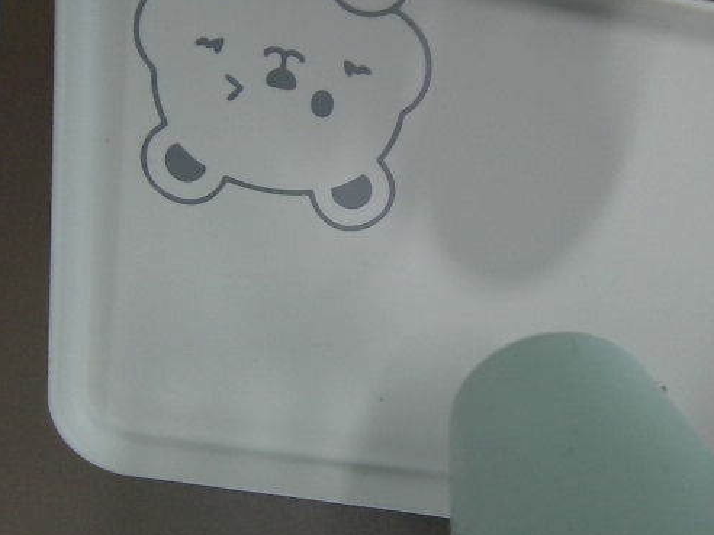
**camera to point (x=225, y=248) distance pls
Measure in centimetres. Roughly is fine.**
26 cm

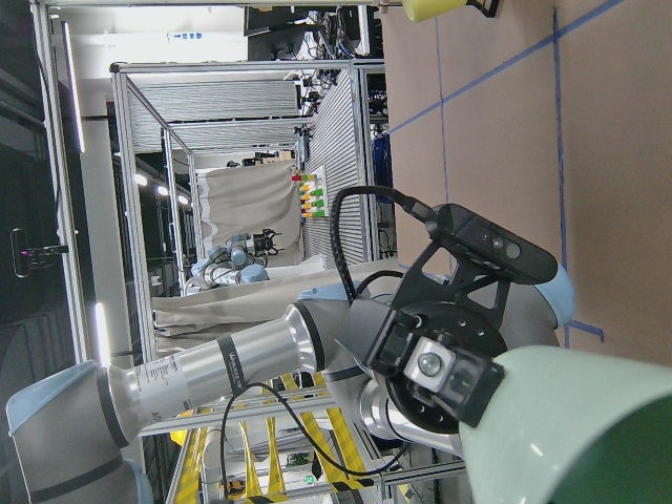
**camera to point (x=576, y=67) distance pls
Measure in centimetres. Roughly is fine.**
63 cm

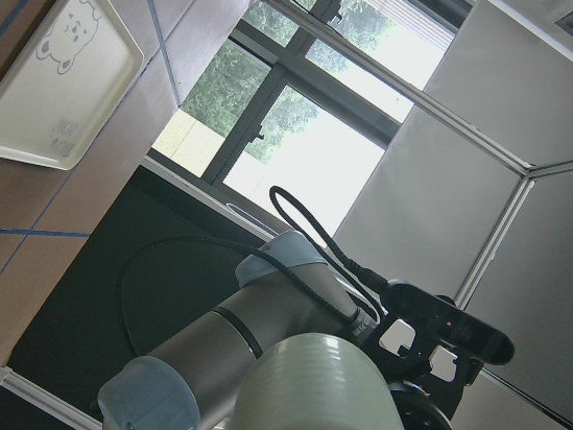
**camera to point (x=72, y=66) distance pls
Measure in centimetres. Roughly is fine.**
60 cm

